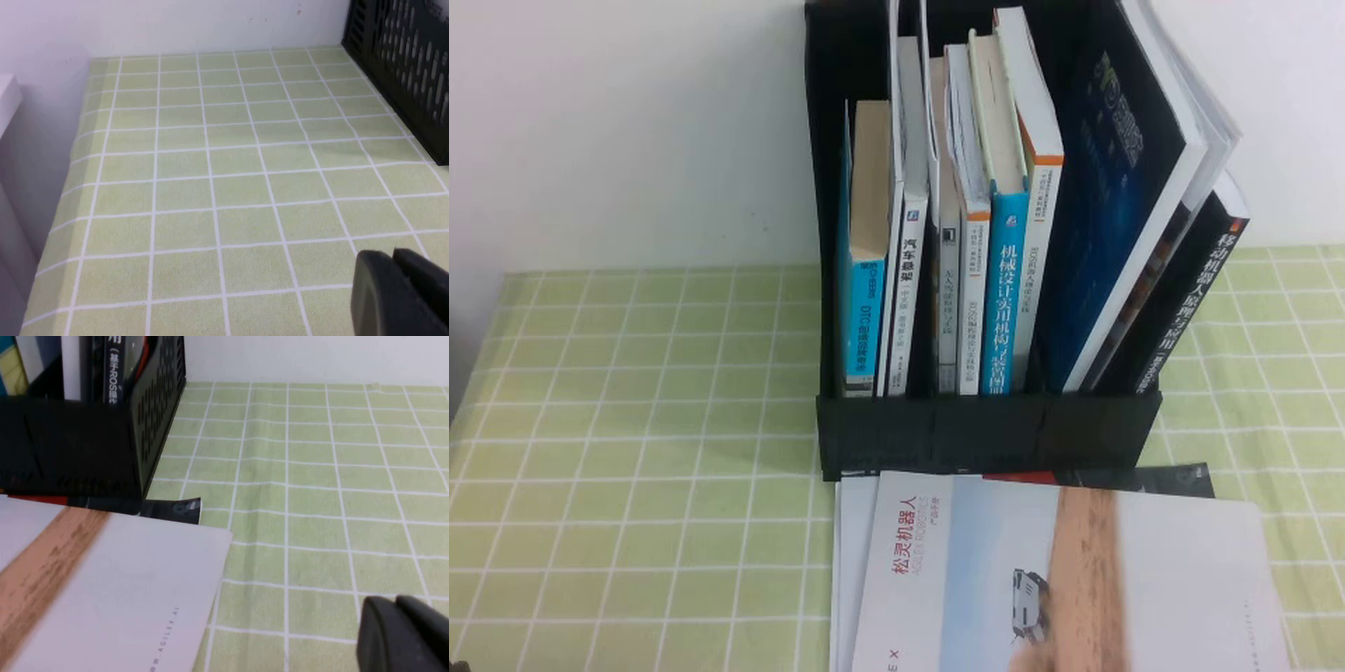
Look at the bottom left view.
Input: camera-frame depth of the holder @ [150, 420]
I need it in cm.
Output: about 38.2 cm
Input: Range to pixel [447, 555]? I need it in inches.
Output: about 12.7 in
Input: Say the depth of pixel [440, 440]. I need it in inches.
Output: about 17.3 in
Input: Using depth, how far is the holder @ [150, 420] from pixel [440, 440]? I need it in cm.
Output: about 29.6 cm
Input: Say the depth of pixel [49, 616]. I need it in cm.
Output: about 27.8 cm
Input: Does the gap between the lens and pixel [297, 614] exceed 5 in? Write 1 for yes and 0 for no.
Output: 1
